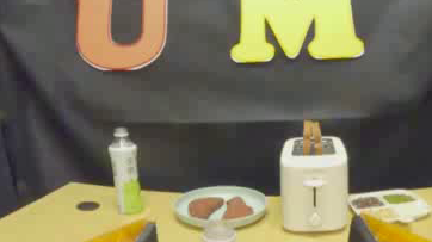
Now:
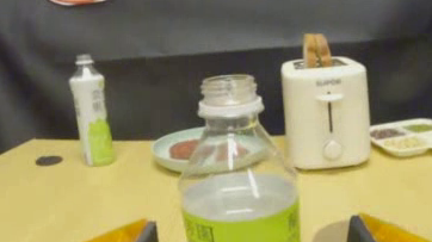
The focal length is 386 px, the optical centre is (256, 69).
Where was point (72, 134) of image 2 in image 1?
[108, 184]
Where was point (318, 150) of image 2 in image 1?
[303, 219]
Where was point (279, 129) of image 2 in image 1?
[277, 196]
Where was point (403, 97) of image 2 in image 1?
[394, 164]
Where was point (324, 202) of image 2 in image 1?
out of view
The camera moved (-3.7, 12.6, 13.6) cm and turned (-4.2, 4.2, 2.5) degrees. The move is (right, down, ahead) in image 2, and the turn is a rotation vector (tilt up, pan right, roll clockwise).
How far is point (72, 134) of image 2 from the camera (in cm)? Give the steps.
In image 1: (108, 184)
Lens distortion: too large to triangulate
Estimated depth ≈ 84.5 cm
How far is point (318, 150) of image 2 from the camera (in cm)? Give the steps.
In image 1: (303, 219)
Lens distortion: too large to triangulate
Estimated depth ≈ 51.3 cm
